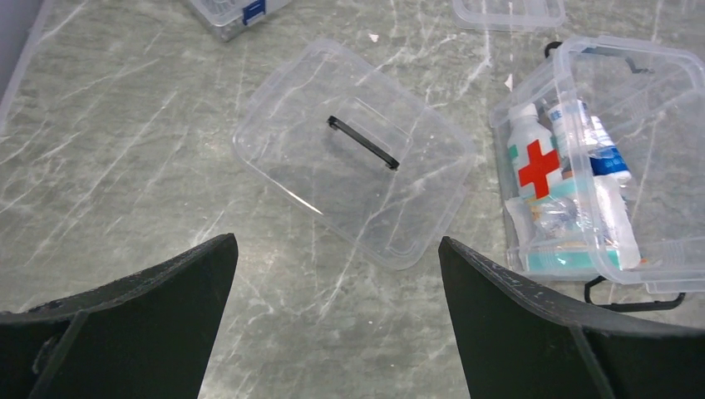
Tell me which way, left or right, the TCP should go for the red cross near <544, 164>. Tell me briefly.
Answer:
The red cross near <544, 164>? right.
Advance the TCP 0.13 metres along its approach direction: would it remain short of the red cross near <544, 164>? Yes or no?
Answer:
Yes
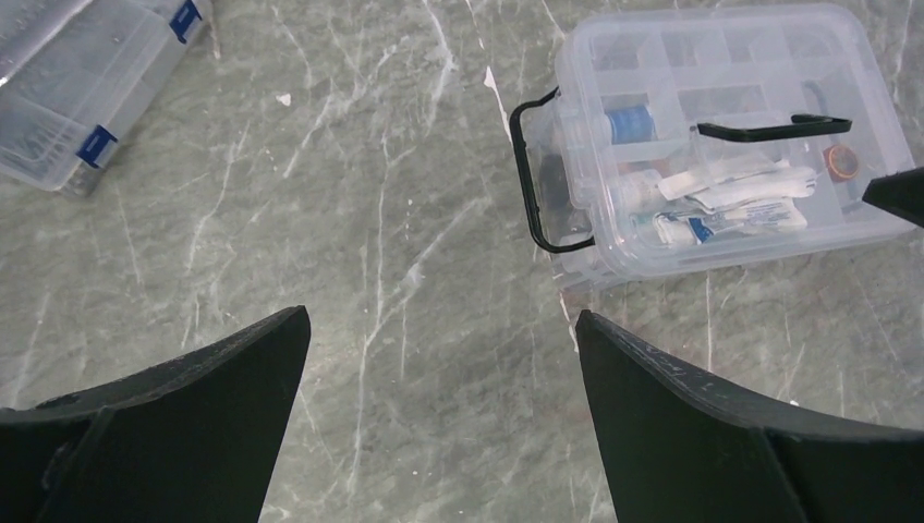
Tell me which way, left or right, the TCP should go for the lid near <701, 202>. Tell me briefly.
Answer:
The lid near <701, 202>? right.
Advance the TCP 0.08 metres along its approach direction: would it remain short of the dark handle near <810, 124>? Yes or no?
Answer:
Yes
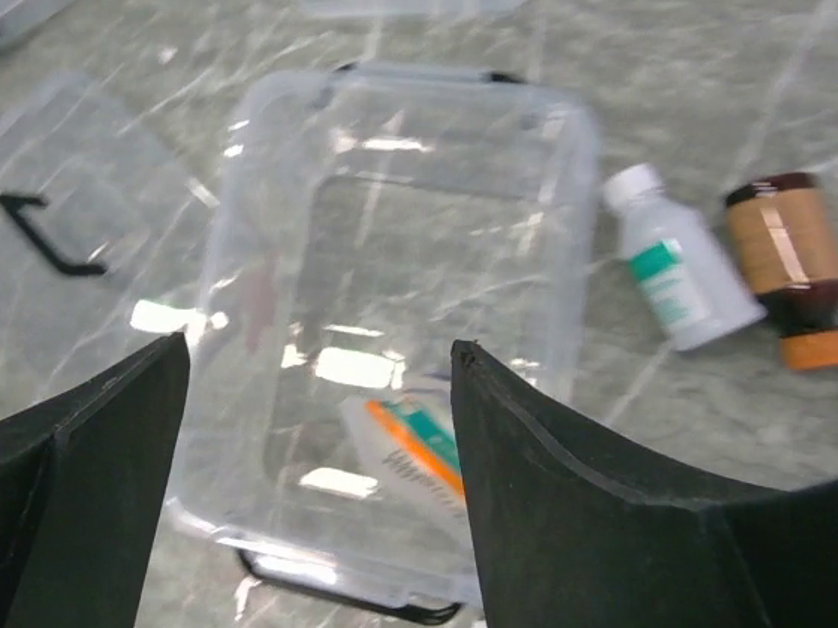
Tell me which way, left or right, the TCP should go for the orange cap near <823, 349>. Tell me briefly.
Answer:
The orange cap near <823, 349>? right.
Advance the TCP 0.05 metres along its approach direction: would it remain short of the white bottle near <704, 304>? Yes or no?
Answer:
Yes
